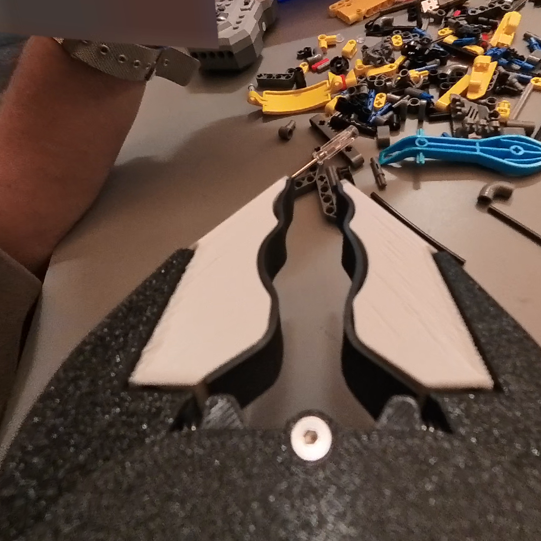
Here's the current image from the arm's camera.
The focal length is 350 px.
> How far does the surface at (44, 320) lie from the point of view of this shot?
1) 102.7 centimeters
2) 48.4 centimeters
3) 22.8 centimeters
3
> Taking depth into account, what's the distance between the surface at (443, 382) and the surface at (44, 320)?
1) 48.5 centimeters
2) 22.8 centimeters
2
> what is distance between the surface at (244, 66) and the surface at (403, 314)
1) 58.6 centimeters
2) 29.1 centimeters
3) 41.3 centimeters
2
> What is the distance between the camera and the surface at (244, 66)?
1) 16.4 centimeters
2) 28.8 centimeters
2
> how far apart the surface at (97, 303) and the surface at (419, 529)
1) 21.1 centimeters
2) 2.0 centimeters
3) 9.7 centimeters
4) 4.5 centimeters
1
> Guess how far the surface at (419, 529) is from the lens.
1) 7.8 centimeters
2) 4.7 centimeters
2
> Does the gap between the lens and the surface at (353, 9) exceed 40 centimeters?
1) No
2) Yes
1
